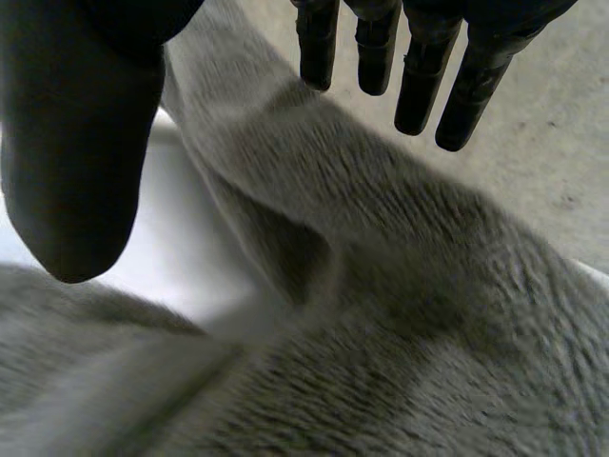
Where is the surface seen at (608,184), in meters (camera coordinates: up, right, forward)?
(0.060, 0.444, 0.537)

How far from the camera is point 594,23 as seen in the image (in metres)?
0.514

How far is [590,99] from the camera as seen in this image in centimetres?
53.0

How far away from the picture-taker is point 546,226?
1.922ft

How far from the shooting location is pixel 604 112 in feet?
1.721

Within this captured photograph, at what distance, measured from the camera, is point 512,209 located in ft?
1.995

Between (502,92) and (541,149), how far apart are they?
0.348 feet

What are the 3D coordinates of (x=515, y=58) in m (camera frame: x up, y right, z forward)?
(0.256, 0.328, 0.569)

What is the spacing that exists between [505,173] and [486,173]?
0.092 ft

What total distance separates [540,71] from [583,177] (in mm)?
170

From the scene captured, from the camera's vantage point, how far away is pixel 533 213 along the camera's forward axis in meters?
0.593

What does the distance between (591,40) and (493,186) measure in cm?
23.3

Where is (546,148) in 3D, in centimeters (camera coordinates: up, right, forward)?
(11.8, 37.5, 56.8)

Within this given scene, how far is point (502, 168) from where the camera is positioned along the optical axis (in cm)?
60.5

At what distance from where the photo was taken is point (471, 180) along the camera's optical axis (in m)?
0.633

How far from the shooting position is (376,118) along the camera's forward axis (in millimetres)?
702

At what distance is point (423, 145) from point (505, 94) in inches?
5.73
